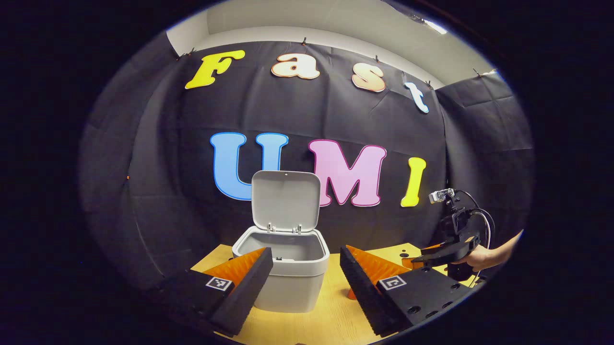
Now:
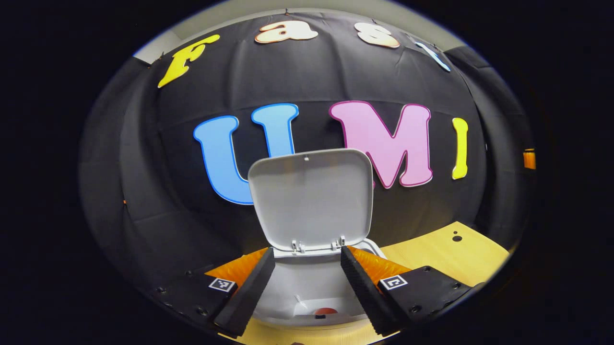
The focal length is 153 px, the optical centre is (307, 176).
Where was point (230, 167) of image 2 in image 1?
[233, 171]
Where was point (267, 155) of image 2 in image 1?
[261, 168]
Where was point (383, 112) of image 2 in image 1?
[346, 150]
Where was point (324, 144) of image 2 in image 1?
[300, 166]
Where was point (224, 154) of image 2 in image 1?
[230, 160]
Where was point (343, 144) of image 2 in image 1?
[313, 169]
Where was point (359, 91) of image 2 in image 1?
[332, 132]
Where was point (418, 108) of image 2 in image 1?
[376, 148]
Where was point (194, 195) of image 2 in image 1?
[195, 186]
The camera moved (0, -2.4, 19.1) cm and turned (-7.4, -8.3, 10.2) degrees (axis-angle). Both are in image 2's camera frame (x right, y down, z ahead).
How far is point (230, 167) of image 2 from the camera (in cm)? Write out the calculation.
Same point in image 1: (233, 171)
Lens distortion: too large to triangulate
Estimated depth ≈ 41.4 cm
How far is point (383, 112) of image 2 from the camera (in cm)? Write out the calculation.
Same point in image 1: (346, 150)
Lens distortion: too large to triangulate
Estimated depth ≈ 36.6 cm
